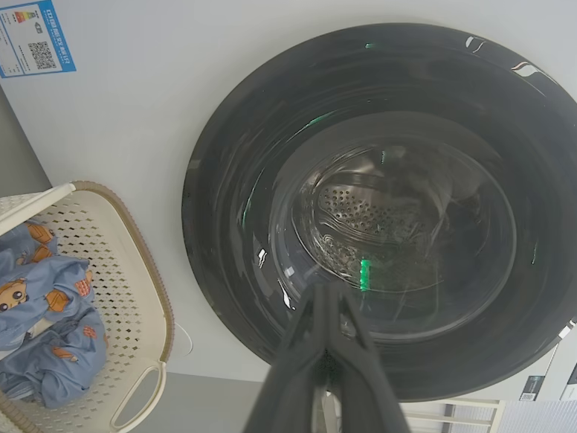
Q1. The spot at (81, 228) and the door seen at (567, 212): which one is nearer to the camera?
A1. The door seen at (567, 212)

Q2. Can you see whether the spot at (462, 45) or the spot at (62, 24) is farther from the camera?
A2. The spot at (62, 24)

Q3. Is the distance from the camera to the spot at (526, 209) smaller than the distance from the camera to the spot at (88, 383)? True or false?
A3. True

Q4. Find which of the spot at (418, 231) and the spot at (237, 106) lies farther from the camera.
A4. The spot at (418, 231)

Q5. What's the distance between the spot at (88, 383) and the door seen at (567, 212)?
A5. 22.1 in

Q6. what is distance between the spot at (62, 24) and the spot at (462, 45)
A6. 14.6 in

